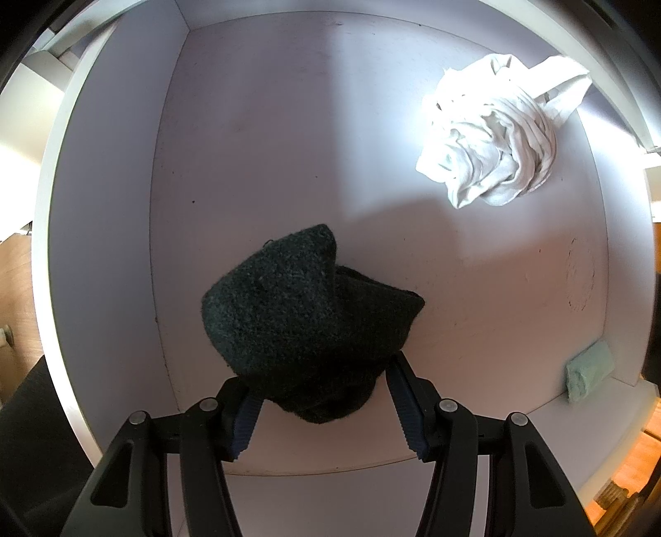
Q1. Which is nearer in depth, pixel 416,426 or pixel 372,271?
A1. pixel 416,426

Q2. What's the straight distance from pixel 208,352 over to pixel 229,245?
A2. 5.7 centimeters

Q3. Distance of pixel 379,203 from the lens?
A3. 12.1 centimeters

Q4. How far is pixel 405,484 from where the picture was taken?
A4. 12.8 centimeters

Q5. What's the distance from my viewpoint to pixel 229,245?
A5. 11.7 centimeters

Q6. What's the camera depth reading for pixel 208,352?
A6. 12.0 centimeters

